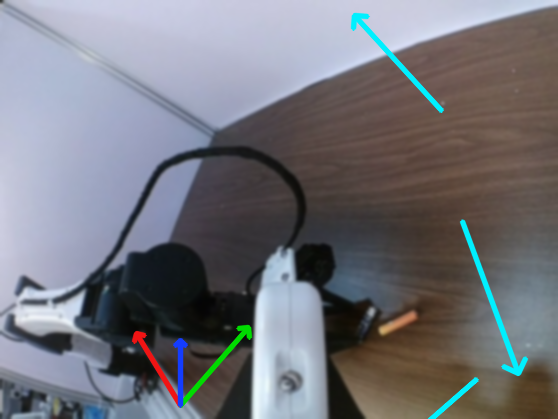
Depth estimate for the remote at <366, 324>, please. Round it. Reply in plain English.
Close to 12 inches.
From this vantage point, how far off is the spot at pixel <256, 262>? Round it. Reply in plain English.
Approximately 19 inches.
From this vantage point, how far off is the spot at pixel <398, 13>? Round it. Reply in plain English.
Roughly 16 inches.
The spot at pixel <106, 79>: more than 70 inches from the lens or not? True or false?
false
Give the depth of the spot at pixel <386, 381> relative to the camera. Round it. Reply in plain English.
It's about 10 inches away.
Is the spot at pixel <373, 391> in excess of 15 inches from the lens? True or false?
false
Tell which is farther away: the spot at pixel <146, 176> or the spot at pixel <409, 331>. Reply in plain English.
The more distant is the spot at pixel <146, 176>.
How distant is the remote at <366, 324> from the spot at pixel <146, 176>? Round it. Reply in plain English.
32 inches or so.
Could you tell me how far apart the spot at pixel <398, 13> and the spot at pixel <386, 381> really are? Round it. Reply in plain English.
I get 21 inches.
